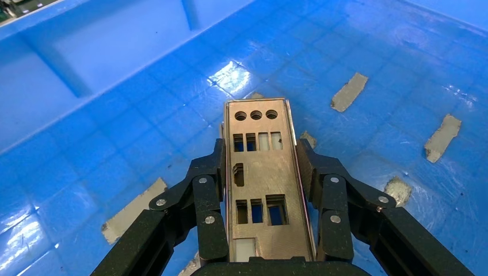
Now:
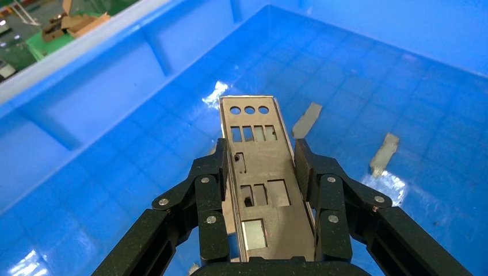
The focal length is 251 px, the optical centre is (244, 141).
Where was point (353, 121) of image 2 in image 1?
[404, 96]
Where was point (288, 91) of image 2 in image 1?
[328, 58]
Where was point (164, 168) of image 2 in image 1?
[180, 127]
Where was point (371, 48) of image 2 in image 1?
[428, 20]
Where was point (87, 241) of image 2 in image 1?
[85, 196]
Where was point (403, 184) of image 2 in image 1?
[465, 173]
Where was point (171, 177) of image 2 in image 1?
[187, 137]
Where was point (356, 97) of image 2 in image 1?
[408, 71]
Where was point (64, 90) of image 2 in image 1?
[76, 23]
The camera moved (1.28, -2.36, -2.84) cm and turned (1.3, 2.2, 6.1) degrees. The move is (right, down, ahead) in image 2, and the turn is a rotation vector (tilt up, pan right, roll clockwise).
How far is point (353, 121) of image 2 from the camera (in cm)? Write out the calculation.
Same point in image 1: (404, 96)
Lens distortion: small
Corrected for the turn = (404, 96) rotated by (-1.3, -2.2, -6.1) degrees = (385, 87)
Parallax in y = 87 - 121 = -34 px
Pixels from centre = 87 - 141 = -54 px
Depth = (focal length * move down - pixels from centre * move ahead) / parallax = (251 * (-2.36) - (-54) * (-2.84)) / (-34) = (-592.36 - 153.36) / (-34) = -745.72 / (-34) = 21.9 cm
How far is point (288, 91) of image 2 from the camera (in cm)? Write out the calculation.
Same point in image 1: (328, 58)
Lens distortion: small
Corrected for the turn = (328, 58) rotated by (-1.3, -2.2, -6.1) degrees = (308, 57)
Parallax in y = 57 - 91 = -34 px
Pixels from centre = 57 - 141 = -84 px
Depth = (focal length * move down - pixels from centre * move ahead) / parallax = (251 * (-2.36) - (-84) * (-2.84)) / (-34) = (-592.36 - 238.56) / (-34) = -830.92 / (-34) = 24.4 cm
